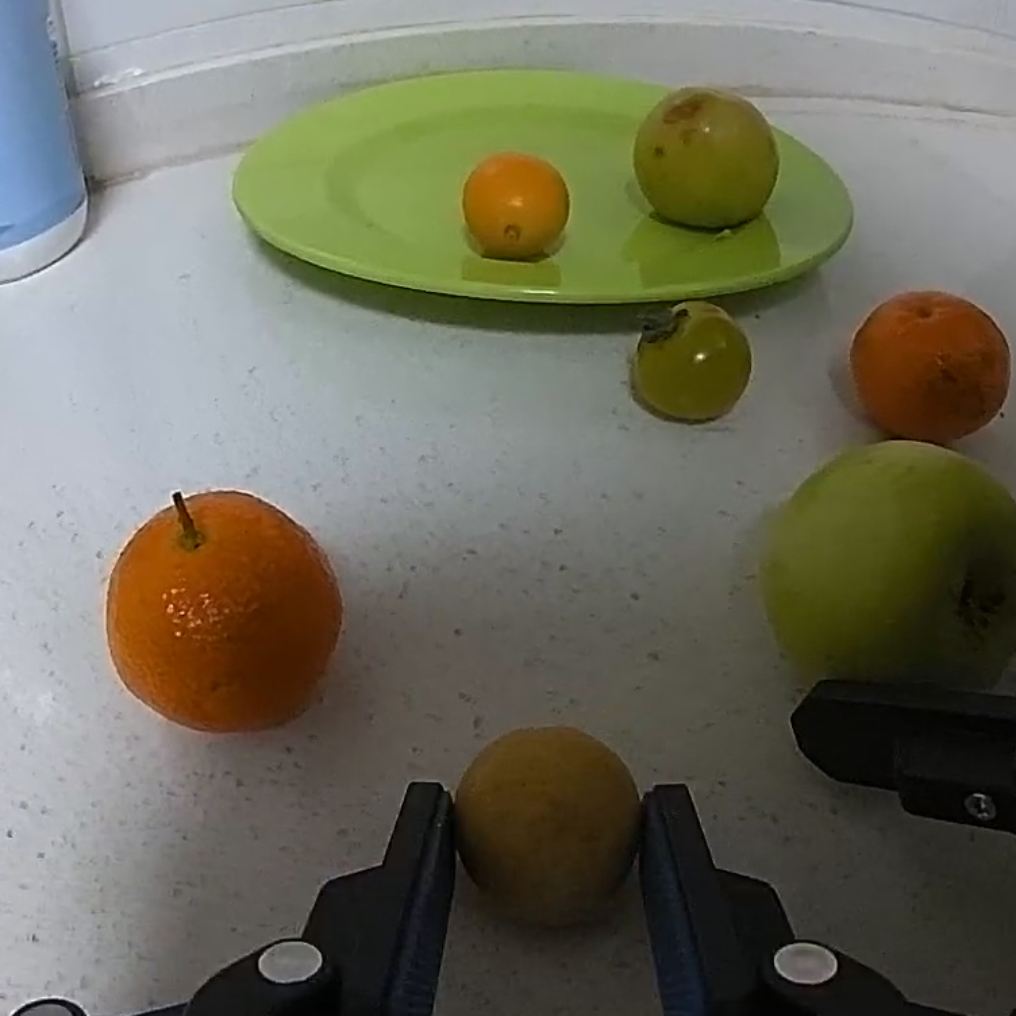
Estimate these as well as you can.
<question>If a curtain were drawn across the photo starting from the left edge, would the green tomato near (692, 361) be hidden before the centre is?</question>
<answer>no</answer>
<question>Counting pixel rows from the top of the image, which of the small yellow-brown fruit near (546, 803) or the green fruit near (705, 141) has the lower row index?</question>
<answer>the green fruit</answer>
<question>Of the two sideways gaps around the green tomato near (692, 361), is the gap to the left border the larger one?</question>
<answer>yes</answer>
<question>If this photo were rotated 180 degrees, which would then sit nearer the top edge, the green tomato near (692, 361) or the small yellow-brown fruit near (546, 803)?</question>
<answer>the small yellow-brown fruit</answer>
